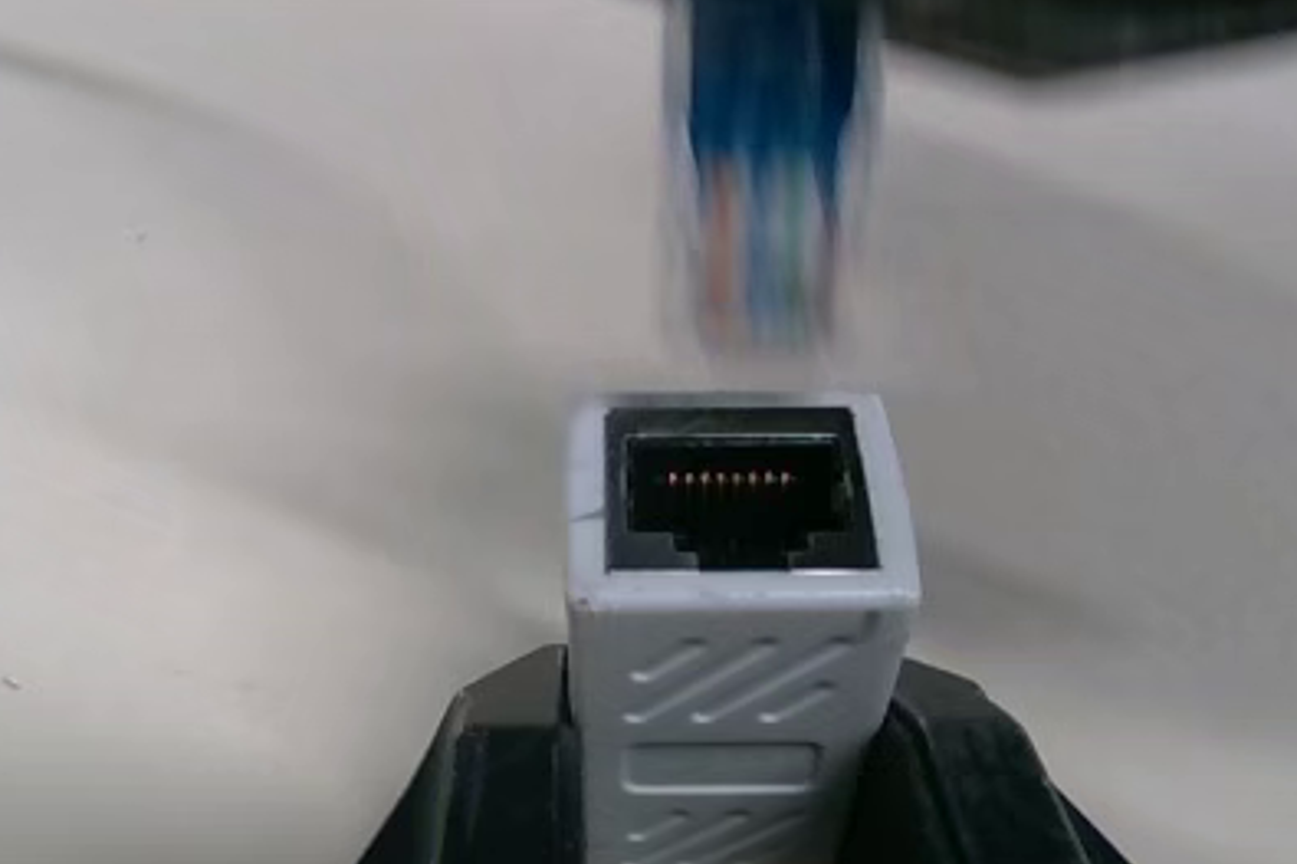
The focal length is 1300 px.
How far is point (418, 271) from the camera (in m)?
0.164
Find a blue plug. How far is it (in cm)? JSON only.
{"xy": [766, 142], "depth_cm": 7.4}
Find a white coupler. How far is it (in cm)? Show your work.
Location: (733, 622)
Endpoints: (569, 645), (904, 645)
Apparent size = 904 - 569 = 335 px
Real size ≈ 2.1 cm
Depth = focal length · real size / apparent size = 1300 · 2.1 / 335 = 8.1 cm
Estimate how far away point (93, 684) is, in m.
0.115
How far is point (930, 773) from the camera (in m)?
0.079
